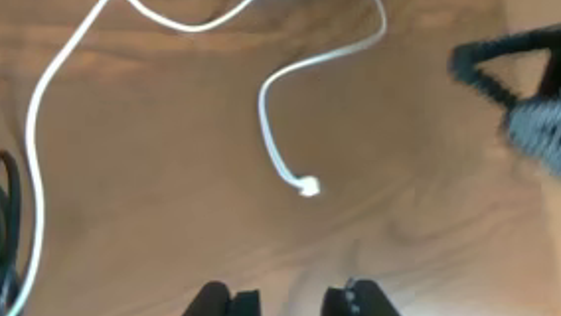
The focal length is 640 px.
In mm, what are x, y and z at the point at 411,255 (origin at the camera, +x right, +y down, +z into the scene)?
(132, 96, 655)

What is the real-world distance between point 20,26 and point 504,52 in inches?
10.92

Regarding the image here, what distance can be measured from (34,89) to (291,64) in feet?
0.765

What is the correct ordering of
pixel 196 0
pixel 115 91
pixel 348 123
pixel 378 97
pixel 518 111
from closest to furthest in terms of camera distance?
pixel 518 111 → pixel 115 91 → pixel 196 0 → pixel 348 123 → pixel 378 97

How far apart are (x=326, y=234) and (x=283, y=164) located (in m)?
0.078

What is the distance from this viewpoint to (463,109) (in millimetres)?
777

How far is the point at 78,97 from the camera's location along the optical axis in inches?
15.41

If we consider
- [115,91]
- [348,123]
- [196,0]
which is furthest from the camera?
[348,123]

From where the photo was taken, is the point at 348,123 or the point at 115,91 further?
the point at 348,123

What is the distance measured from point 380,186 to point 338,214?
7.2 centimetres

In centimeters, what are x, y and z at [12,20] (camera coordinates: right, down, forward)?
(-15.3, -7.9, 36.3)

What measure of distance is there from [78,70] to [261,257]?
0.654 ft

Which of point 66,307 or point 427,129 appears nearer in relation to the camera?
point 66,307

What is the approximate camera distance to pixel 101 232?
0.397 m

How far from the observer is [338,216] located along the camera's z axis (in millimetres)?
571

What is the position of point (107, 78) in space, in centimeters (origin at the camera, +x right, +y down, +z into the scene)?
(-11.0, -5.1, 40.8)

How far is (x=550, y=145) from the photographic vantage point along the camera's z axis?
270 millimetres

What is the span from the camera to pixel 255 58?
50.9 centimetres

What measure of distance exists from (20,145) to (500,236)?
0.628 m

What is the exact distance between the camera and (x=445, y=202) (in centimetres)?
71.8

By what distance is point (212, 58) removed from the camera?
474 millimetres

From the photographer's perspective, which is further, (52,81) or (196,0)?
(196,0)

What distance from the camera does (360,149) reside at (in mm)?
607
